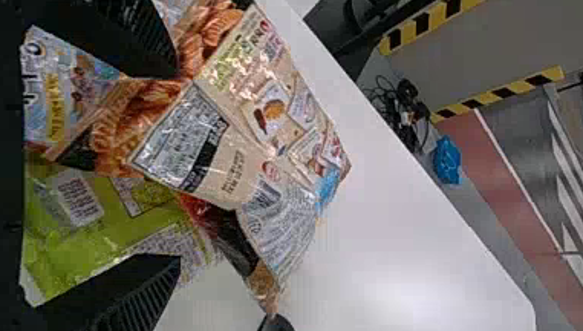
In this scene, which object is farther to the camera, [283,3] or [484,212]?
[484,212]

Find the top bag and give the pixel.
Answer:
(263, 120)

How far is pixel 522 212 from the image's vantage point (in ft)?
10.546

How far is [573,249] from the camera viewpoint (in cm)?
410.1

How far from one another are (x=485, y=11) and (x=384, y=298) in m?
1.911

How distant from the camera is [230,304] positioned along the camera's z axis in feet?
1.119

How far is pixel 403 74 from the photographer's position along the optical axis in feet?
7.349

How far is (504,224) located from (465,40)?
1.881 meters

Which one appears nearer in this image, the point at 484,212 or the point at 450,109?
the point at 450,109

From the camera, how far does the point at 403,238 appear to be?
55.9 cm

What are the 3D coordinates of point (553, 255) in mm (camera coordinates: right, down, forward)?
(2920, 1002, 3588)

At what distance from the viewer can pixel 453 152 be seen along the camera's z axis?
2330mm

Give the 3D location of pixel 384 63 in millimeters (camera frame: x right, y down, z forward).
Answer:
(625, -681, 2198)

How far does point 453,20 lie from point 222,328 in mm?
2118

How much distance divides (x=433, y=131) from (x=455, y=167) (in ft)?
0.981

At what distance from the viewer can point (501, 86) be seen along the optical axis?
6.480 feet

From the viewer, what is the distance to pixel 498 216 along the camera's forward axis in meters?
2.918

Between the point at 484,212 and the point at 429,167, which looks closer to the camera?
the point at 429,167
